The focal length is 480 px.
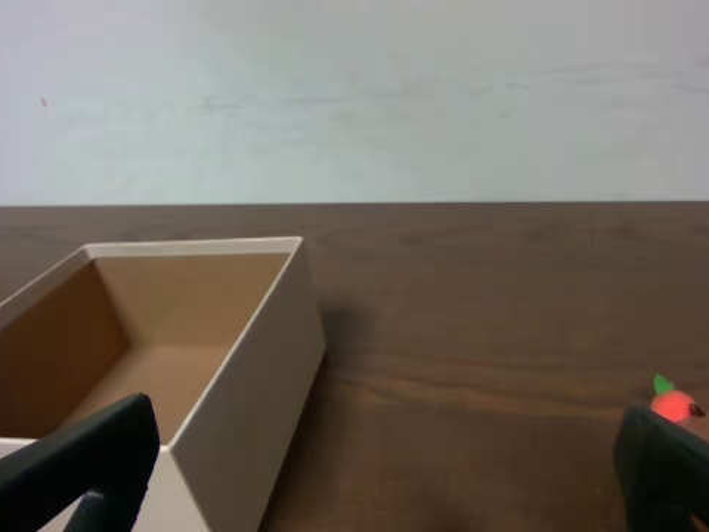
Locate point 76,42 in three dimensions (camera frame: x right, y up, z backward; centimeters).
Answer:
(-36.3, 29.2, -64.2)

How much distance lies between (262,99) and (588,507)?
0.545 meters

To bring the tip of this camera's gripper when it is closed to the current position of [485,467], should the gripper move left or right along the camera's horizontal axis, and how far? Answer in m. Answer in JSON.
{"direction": "right", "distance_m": 0.071}

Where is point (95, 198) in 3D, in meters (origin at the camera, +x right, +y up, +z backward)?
(-0.410, 0.107, -0.782)

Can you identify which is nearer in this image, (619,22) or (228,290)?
(228,290)

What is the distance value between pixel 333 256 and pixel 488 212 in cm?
19.7

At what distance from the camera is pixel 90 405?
0.374 m

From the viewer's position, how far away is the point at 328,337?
407 millimetres

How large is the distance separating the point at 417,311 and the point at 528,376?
116mm

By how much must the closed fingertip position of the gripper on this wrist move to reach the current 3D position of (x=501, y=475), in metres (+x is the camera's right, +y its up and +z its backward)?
(0.079, -0.085, -0.175)

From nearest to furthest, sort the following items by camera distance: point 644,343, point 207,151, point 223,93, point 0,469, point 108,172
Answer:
point 0,469, point 644,343, point 223,93, point 207,151, point 108,172

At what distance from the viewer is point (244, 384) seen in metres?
0.249

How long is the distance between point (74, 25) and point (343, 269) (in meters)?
0.484

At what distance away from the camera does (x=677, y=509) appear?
0.254 feet

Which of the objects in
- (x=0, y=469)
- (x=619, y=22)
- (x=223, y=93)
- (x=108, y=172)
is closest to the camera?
(x=0, y=469)

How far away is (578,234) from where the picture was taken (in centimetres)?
49.3

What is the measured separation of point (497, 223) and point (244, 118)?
0.346 m

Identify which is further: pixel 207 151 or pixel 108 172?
pixel 108 172

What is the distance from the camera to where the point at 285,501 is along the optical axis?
278mm

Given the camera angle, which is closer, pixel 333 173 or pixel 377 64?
pixel 377 64

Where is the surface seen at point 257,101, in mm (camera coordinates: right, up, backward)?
(-120, 206, -605)

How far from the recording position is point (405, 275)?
0.473m

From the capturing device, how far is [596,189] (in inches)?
21.52

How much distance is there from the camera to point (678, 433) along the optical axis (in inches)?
2.98

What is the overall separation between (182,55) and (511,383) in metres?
0.547

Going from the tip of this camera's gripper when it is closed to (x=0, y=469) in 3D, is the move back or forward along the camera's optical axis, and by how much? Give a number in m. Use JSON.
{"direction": "back", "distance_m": 0.029}

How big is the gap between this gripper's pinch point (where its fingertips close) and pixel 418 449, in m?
0.217
